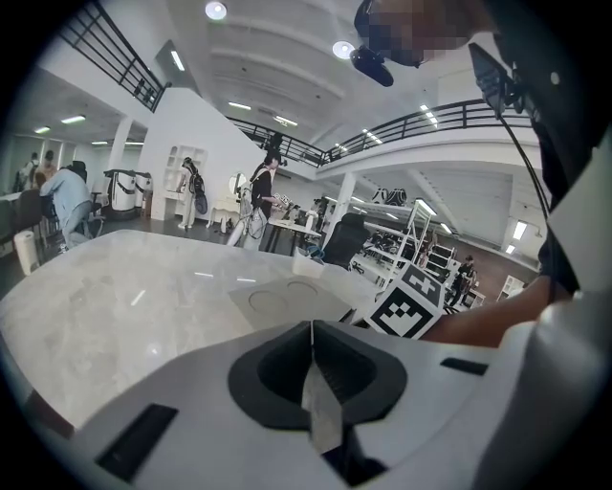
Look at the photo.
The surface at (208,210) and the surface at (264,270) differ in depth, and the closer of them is the surface at (264,270).
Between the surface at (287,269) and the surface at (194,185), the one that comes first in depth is the surface at (287,269).
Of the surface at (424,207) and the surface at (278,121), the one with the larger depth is the surface at (278,121).
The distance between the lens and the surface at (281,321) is 0.24 metres.
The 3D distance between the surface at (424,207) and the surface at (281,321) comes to 4.48 metres.
